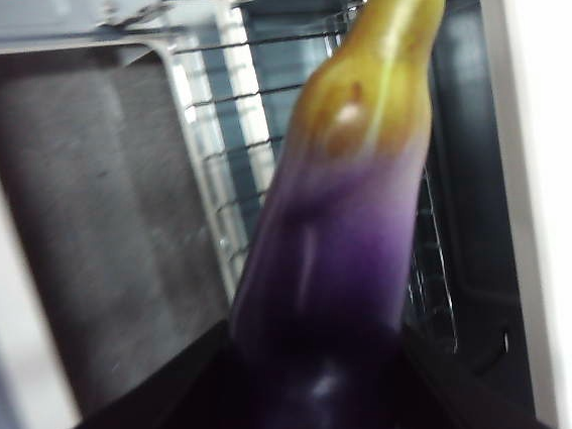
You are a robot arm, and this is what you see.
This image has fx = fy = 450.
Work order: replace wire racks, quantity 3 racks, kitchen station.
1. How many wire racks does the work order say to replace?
The work order says to replace 3 racks.
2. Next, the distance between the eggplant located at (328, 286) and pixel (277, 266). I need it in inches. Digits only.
0.4
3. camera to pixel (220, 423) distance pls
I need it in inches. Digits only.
3.7
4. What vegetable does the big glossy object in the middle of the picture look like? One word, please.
Eggplant
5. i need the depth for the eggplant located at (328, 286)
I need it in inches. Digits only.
3.4
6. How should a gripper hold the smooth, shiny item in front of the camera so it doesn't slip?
Grip it gently but firmly around its body, since the glossy surface could slide.
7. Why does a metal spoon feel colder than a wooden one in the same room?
Metal conducts heat away from your hand faster than wood does.
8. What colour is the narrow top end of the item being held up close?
Golden yellow
